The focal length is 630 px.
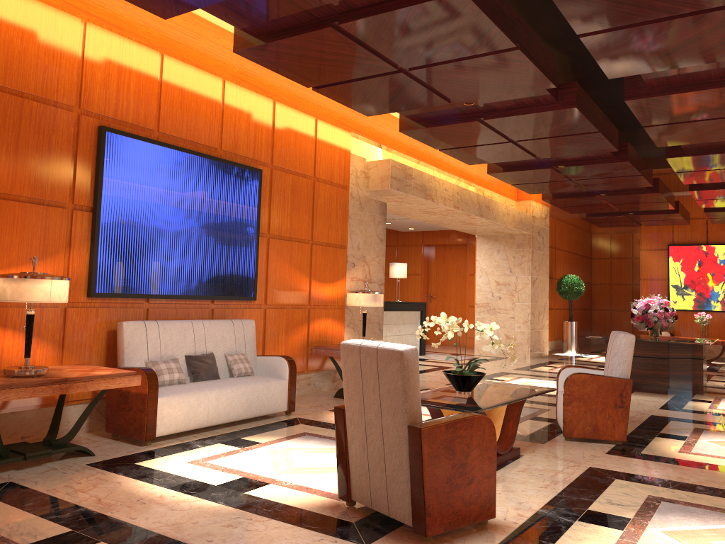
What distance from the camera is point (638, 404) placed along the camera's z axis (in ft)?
25.5

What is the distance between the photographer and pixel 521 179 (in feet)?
34.8

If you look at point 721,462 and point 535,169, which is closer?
point 721,462

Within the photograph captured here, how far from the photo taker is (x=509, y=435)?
488 cm

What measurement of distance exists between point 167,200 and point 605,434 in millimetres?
4456

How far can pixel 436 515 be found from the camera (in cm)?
310

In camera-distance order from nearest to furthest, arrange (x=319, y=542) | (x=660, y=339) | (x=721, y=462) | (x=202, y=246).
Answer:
(x=319, y=542)
(x=721, y=462)
(x=202, y=246)
(x=660, y=339)

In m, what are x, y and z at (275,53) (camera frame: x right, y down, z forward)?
(-0.75, -1.67, 5.43)

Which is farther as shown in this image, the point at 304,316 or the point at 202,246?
the point at 304,316

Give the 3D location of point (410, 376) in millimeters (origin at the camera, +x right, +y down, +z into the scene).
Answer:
(244, 652, 3158)

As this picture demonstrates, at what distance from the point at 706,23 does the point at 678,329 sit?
1362 centimetres

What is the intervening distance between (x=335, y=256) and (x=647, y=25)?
4674 millimetres

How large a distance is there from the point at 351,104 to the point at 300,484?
164 inches

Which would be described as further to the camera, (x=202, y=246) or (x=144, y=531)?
(x=202, y=246)

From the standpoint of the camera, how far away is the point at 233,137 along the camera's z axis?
668 centimetres

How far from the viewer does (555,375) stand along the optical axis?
34.9 feet

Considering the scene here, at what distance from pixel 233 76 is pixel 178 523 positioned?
4.79 metres

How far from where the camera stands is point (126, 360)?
521 centimetres

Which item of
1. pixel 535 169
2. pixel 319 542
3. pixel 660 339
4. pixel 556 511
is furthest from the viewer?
pixel 535 169

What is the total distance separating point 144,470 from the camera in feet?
13.8

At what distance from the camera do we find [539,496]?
3.92 metres

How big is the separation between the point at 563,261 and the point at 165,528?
1551 cm

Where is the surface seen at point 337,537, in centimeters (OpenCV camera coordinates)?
(-13, 145, 313)
